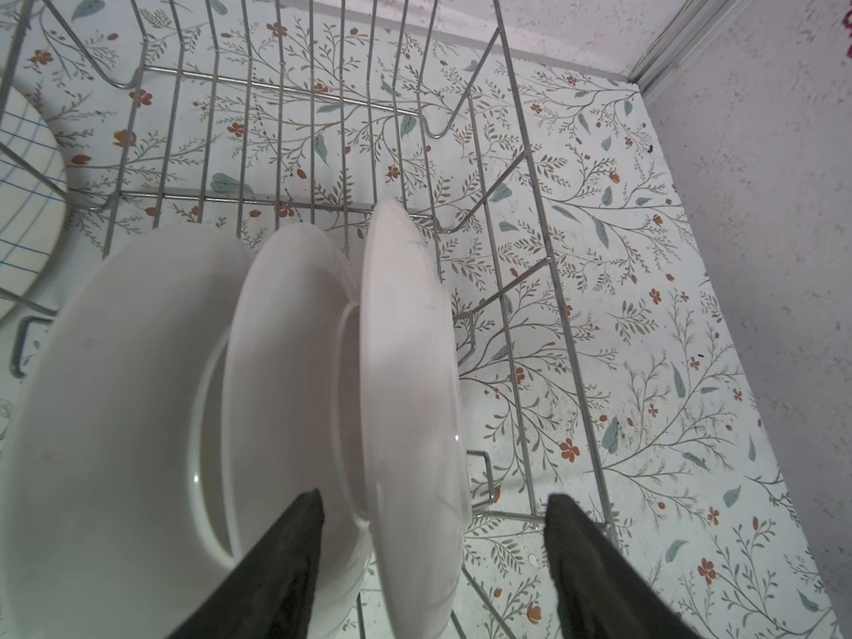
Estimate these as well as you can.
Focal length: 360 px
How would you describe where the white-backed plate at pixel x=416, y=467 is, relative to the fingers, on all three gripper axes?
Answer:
0.5 centimetres left / 0.1 centimetres up / 1.3 centimetres forward
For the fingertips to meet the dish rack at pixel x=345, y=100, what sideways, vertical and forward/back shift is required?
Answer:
8.6 centimetres left / 10.3 centimetres up / 34.7 centimetres forward
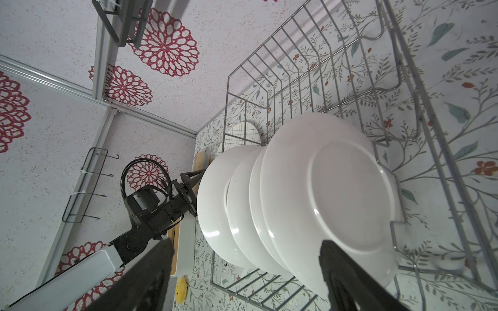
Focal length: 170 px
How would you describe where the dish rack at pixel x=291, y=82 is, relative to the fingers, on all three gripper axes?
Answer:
11.1 centimetres right / 3.8 centimetres up / 38.2 centimetres forward
